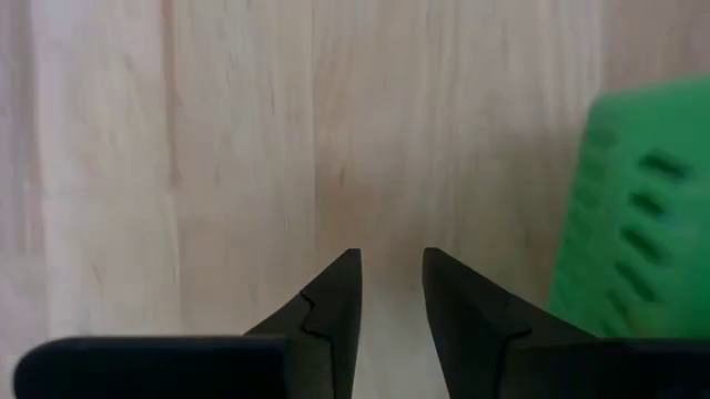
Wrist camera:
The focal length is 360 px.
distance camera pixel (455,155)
About 11.8 centimeters
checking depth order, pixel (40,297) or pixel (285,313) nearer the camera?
Pixel (285,313)
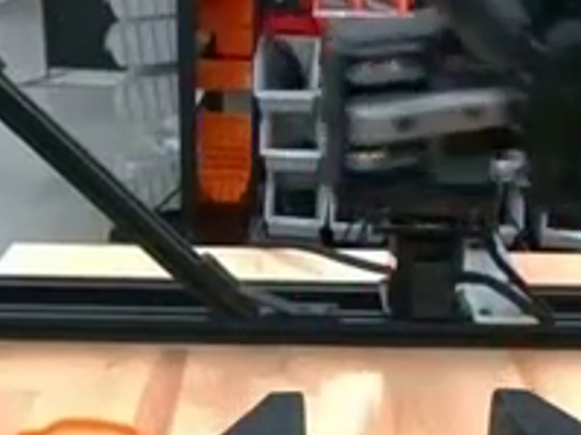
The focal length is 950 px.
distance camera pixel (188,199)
About 268.6 centimeters
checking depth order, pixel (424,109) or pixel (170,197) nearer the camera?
Pixel (424,109)
